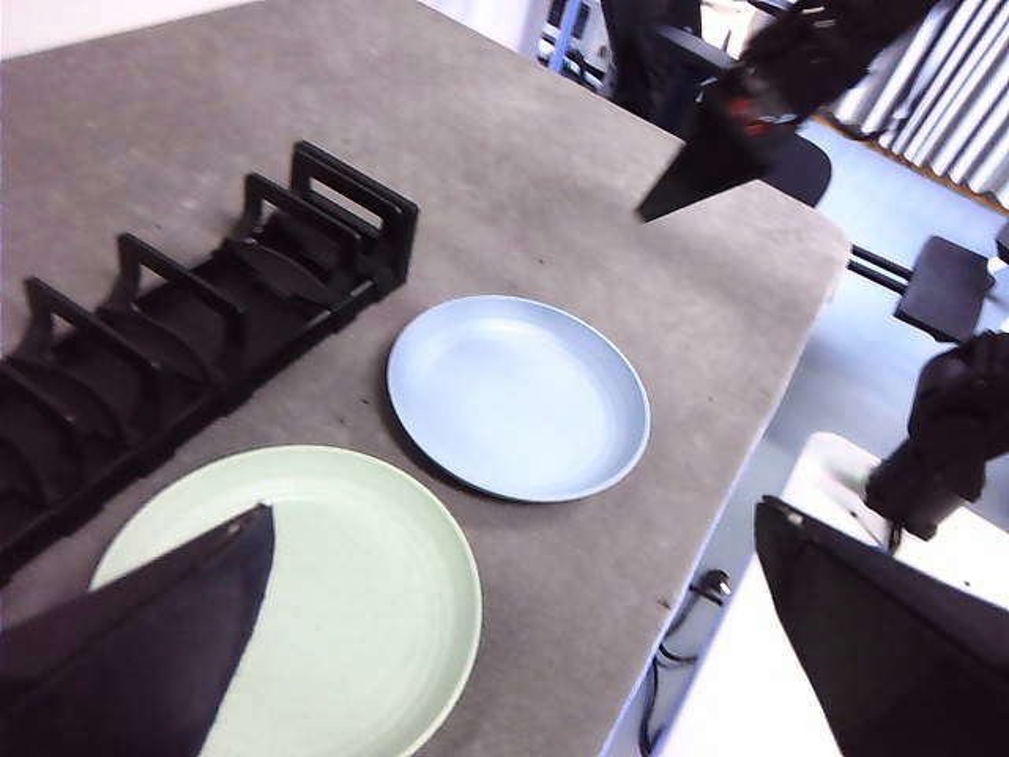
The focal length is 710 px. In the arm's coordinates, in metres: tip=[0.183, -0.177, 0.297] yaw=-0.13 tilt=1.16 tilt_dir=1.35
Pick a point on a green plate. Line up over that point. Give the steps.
Green plate: at (314, 592)
Going straight down, the gripper lands: below the image
Gap right in the image ≈ -0.059 m
Gap up in the image ≈ 0.133 m
Image right, in the arm's axes = (cos(yaw), sin(yaw)) = (cos(-0.13), sin(-0.13)) = (0.992, -0.130)
Image up, in the arm's axes = (-sin(yaw), cos(yaw)) = (0.130, 0.992)
Move = gap right × image right + gap up × image up = -0.059 × (0.992, -0.130) + 0.133 × (0.130, 0.992) = (-0.041, 0.140) m
New position = tip + move = (0.183, -0.177) + (-0.041, 0.140) = (0.142, -0.037) m
Length of the move = √((-0.041)² + 0.140²) = 0.146 m
Lined up to begin with (within 0.02 m)? 0.146 ≥ 0.02, so no
